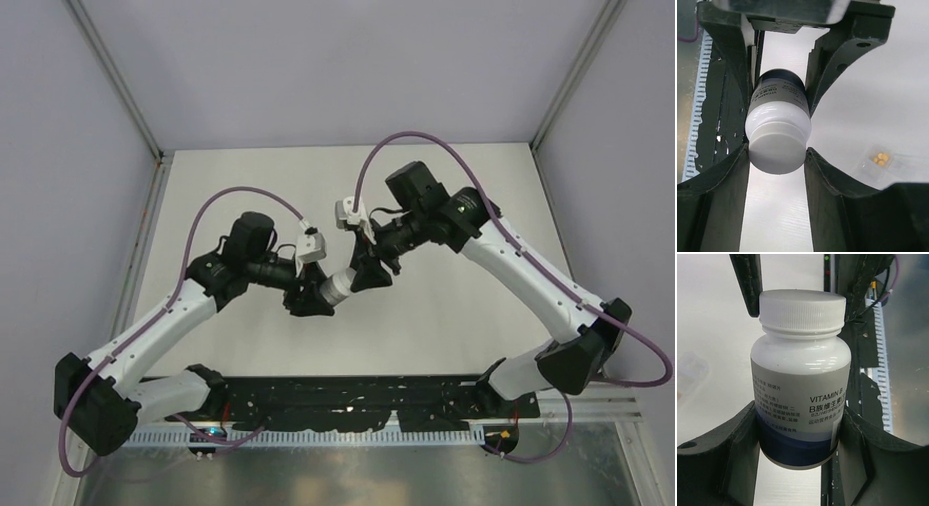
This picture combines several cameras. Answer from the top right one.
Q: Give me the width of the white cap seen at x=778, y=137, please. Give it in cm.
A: Around 3.7 cm across.
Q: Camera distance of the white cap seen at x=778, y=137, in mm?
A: The white cap seen at x=778, y=137 sits about 129 mm away.
